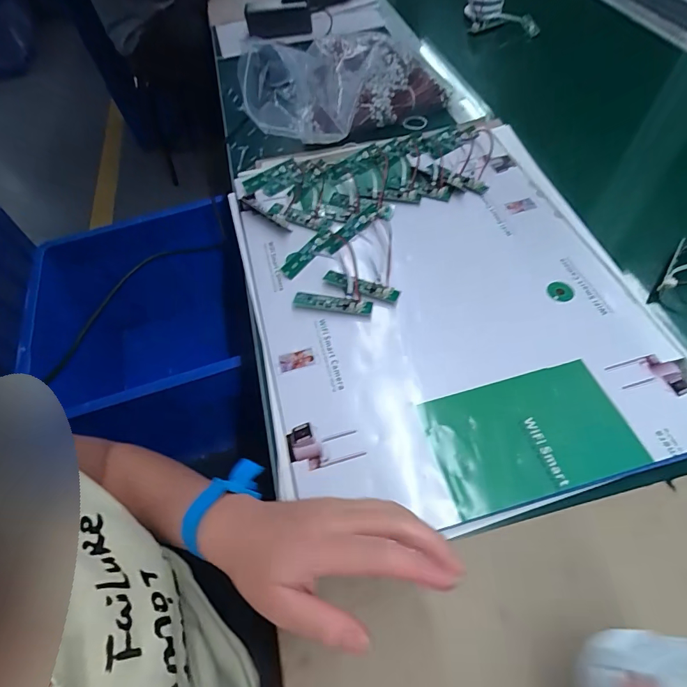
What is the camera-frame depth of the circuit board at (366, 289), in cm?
43.1
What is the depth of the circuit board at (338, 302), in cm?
42.3
